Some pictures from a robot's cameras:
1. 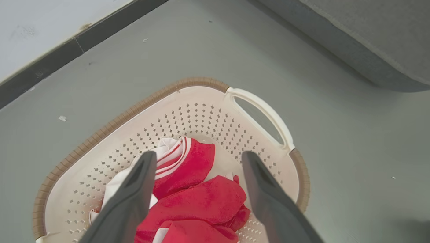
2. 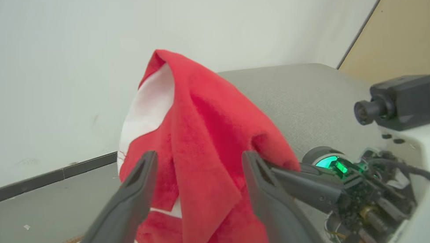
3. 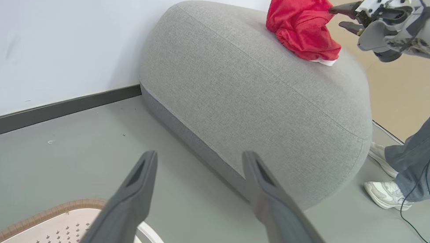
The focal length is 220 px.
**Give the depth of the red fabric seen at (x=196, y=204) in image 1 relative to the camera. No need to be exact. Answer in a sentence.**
The camera's distance to the red fabric seen at (x=196, y=204) in image 1 comes out to 30 centimetres.

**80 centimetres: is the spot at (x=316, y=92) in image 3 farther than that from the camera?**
No.

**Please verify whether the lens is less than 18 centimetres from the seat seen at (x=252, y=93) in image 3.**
No.

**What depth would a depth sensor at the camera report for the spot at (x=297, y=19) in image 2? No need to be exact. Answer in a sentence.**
From the lens, the spot at (x=297, y=19) in image 2 is about 97 centimetres away.

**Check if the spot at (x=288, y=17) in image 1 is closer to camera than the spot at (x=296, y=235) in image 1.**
No.

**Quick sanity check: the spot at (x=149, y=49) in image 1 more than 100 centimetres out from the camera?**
No.

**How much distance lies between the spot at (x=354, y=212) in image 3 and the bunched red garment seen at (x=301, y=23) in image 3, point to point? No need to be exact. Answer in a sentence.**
A string stretched from the spot at (x=354, y=212) in image 3 to the bunched red garment seen at (x=301, y=23) in image 3 would measure 70 centimetres.

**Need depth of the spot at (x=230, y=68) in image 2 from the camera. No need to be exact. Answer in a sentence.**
From where the picture was taken, the spot at (x=230, y=68) in image 2 is about 86 centimetres away.

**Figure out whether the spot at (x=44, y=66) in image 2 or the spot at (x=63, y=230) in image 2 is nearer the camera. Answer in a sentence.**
Of the two, the spot at (x=63, y=230) in image 2 and the spot at (x=44, y=66) in image 2, the one nearest the camera is the spot at (x=44, y=66) in image 2.

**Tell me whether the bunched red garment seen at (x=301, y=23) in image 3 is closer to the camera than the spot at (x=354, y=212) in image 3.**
Yes.

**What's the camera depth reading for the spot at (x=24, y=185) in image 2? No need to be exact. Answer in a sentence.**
The depth at the spot at (x=24, y=185) in image 2 is 54 centimetres.

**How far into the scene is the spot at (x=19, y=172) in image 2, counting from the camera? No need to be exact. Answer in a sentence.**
The camera is separated from the spot at (x=19, y=172) in image 2 by 52 centimetres.

